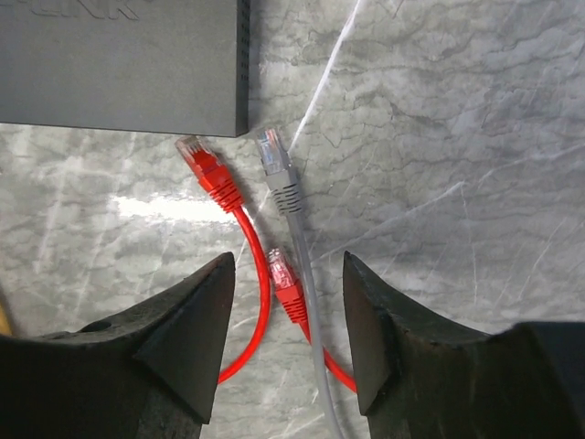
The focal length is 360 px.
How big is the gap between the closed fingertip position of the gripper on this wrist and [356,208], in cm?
5.5

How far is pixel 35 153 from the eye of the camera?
0.19m

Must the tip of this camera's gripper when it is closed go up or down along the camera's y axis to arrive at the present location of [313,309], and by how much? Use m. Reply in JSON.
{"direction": "down", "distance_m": 0.031}

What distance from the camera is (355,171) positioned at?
0.18 m

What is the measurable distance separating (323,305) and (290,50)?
13.4 cm

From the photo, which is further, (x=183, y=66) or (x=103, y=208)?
(x=103, y=208)

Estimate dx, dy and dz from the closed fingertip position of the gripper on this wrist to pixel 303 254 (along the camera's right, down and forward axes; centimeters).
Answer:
(0.7, 0.1, 3.8)

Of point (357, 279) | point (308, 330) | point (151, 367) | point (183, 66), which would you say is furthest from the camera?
point (308, 330)

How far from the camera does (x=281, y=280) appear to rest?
0.19 meters

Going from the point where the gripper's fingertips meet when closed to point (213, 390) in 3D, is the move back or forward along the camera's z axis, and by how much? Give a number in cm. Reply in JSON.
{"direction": "back", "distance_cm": 3.5}

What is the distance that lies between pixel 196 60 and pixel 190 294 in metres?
0.10

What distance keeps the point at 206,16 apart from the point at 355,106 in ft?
0.24

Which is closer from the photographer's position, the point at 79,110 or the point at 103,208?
the point at 79,110

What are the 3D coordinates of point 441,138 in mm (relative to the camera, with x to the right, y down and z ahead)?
(68, -38, 172)

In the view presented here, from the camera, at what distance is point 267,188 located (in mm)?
185

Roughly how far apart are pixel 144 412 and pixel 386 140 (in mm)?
148

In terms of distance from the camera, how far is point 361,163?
0.18 metres

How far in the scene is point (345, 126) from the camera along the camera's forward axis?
0.17 m

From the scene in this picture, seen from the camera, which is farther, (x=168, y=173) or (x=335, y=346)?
(x=335, y=346)

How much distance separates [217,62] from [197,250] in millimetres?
99

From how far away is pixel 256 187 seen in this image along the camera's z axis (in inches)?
7.30

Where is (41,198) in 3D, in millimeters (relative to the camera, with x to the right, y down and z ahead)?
(-142, -11, 195)

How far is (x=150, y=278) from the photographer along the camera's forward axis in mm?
206

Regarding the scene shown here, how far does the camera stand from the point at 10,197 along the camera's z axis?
196 millimetres

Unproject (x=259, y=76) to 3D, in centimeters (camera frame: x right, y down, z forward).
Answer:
(-1.9, -6.7, 16.9)

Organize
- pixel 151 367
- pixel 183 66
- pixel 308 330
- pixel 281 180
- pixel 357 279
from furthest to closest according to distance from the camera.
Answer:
pixel 308 330 > pixel 281 180 > pixel 183 66 > pixel 357 279 > pixel 151 367

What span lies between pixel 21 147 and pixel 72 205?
38 millimetres
